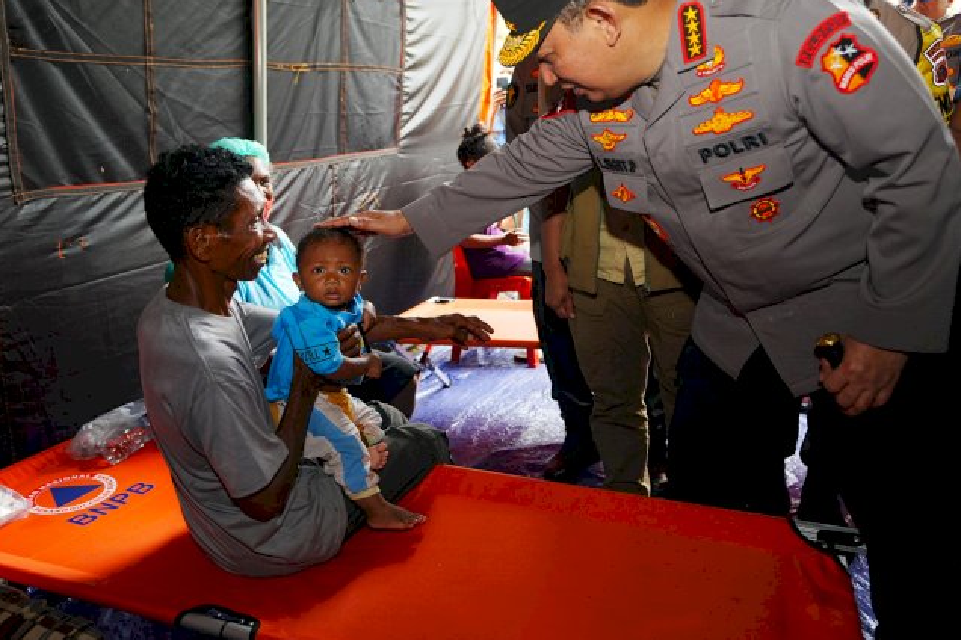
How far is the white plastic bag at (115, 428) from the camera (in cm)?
282.2
